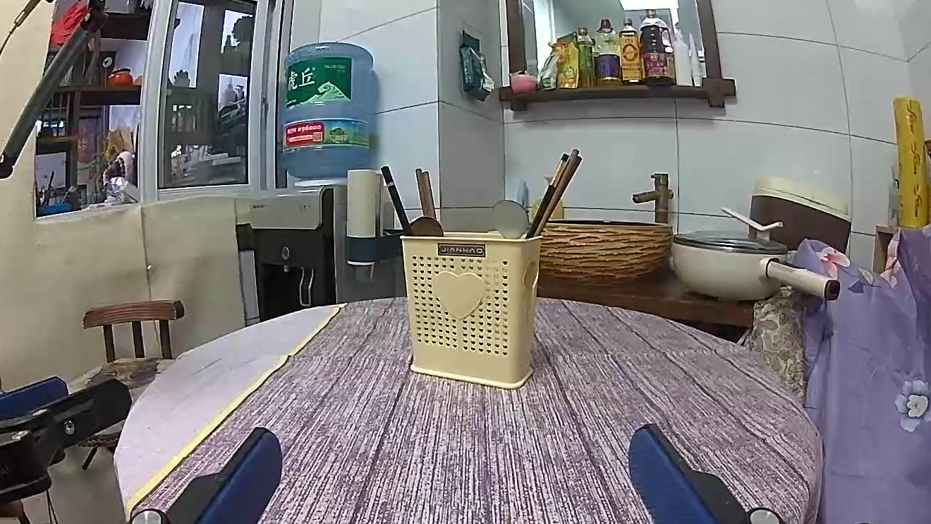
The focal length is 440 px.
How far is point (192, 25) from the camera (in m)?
0.916
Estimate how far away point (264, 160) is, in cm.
122.0
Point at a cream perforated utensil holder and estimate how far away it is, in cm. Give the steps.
Position in the image: (471, 284)
Opposite edges: (408, 304), (534, 313)
Size in the image = sqrt((534 - 408)**2 + (313 - 304)**2) = 126 px
Real size ~ 13.7 cm
Depth = focal length * real size / size in the image = 440 * 13.7 / 126 = 47.8 cm
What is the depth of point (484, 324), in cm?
44.3
